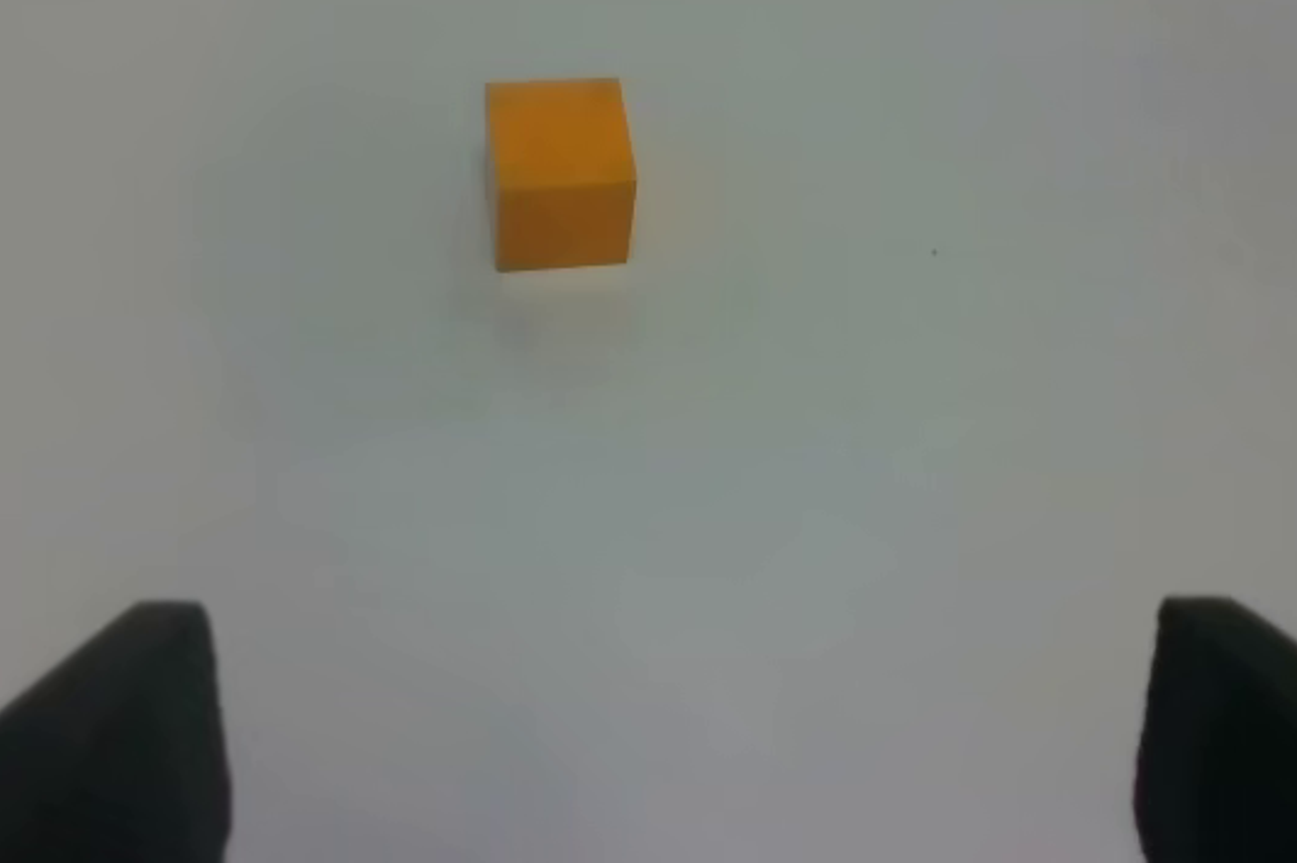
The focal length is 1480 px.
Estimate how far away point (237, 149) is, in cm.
46.1
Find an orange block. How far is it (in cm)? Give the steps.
Pixel: (559, 169)
Edge pixels: (557, 82), (567, 269)
Size in the image = sqrt((567 - 557)^2 + (269 - 82)^2) = 187 px
Physical size: about 5.5 cm
Depth = focal length * physical size / size in the image = 1480 * 5.5 / 187 = 43.5 cm
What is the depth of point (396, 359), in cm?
41.9
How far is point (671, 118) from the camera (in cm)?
48.1
